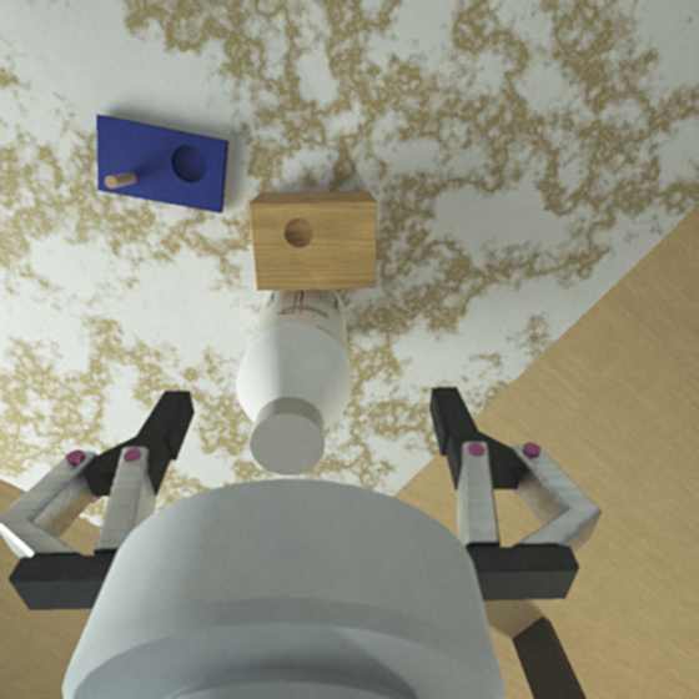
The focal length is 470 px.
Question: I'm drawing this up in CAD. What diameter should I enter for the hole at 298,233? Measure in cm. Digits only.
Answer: 1.6

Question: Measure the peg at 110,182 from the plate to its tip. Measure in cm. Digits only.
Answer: 2.9

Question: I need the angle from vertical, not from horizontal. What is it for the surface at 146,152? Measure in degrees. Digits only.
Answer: 90

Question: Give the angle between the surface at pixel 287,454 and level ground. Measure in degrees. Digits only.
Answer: 0

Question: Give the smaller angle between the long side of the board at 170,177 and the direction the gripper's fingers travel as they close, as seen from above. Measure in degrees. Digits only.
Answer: 11

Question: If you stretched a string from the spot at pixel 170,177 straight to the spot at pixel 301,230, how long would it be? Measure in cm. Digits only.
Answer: 9.2

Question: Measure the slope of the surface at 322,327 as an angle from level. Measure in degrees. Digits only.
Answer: 90

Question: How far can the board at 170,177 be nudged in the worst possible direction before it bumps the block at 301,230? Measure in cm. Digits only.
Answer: 2.2

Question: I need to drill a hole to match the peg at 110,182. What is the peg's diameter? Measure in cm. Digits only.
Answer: 0.6

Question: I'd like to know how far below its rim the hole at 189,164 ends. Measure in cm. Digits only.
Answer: 0.7

